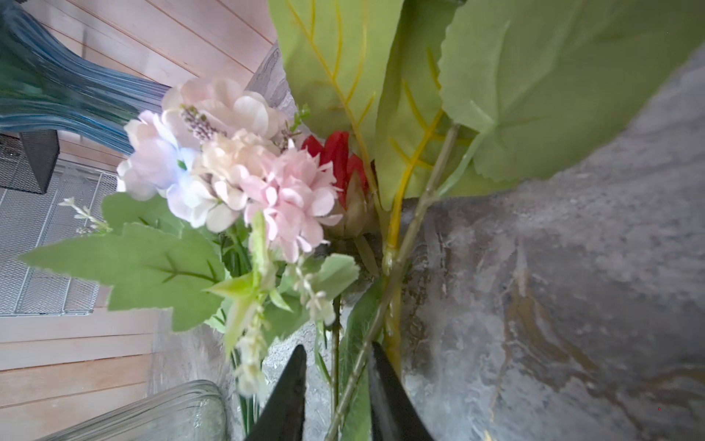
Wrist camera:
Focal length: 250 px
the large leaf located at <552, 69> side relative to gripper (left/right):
right
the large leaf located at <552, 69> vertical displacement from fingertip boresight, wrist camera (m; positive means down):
-0.09
